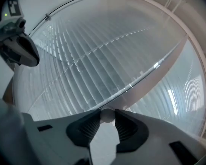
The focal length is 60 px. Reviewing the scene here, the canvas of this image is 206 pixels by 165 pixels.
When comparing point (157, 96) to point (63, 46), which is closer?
point (157, 96)

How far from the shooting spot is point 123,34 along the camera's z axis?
17.2 centimetres

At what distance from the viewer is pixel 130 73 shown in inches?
5.89

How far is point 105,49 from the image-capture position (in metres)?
0.170

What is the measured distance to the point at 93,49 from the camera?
0.577ft

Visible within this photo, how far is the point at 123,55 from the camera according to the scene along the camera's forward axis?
16.0cm

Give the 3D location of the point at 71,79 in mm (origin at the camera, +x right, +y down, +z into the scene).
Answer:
(-100, -11, 171)

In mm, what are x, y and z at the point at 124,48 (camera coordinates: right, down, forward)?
(69, -112, 163)

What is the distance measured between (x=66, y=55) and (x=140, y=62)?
0.864 feet

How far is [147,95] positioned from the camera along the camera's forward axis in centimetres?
13.7

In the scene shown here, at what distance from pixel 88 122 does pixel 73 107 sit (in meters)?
0.119

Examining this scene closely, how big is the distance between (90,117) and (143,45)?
256mm

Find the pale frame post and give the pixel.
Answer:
(167, 68)

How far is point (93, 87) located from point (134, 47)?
184mm

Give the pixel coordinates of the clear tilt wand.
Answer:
[148,73]

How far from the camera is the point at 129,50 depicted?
0.160 m

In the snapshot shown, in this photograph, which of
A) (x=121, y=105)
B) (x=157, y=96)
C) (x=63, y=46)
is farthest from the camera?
(x=63, y=46)

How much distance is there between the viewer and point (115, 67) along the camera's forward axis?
15.8 cm

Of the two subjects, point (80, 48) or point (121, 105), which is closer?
point (121, 105)
